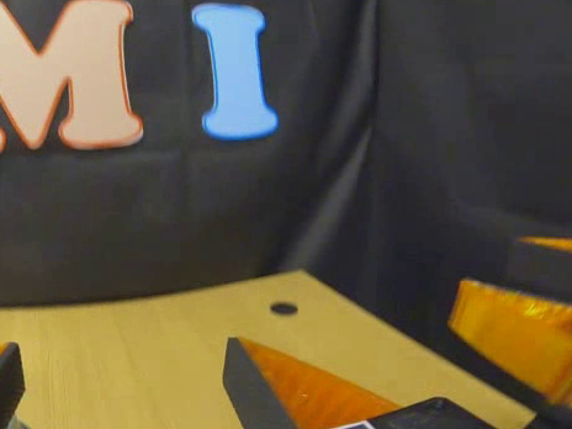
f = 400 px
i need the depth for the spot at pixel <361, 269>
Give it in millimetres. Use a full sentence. Seen from the camera, the spot at pixel <361, 269> lies at a depth of 930 millimetres.
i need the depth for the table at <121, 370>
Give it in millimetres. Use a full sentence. Seen from the camera, the table at <121, 370> lies at a depth of 490 millimetres.
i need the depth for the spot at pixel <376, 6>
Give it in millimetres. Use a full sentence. Seen from the camera, the spot at pixel <376, 6> lies at a depth of 846 millimetres.
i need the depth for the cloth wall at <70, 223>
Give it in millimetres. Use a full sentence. Seen from the camera, the cloth wall at <70, 223> lies at a depth of 576 millimetres.
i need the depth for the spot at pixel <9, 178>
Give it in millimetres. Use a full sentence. Seen from the camera, the spot at pixel <9, 178> lies at a depth of 489 millimetres.
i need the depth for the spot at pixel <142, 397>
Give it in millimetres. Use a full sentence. Seen from the camera, the spot at pixel <142, 397> lies at a depth of 447 millimetres.
